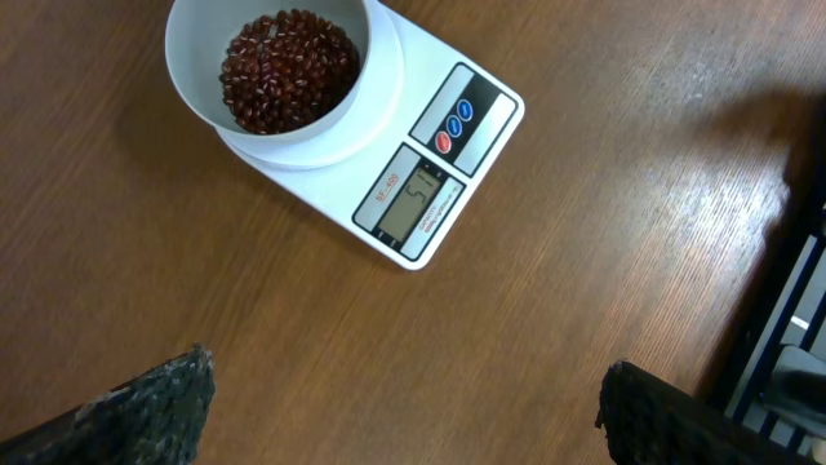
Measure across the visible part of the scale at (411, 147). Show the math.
Real size ≈ 15.2 cm
Opposite edges: (315, 208), (430, 35)
Size in pixels = √((430 - 315)² + (208 - 35)²) = 208 px
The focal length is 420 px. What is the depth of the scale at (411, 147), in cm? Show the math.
Depth = focal length · real size / size in pixels = 420 · 15.2 / 208 = 30.7 cm
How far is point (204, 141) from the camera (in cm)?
32.4
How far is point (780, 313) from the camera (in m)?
0.290
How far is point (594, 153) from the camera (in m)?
0.323
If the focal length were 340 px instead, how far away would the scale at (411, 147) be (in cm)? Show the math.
Depth = focal length · real size / size in pixels = 340 · 15.2 / 208 = 24.8 cm
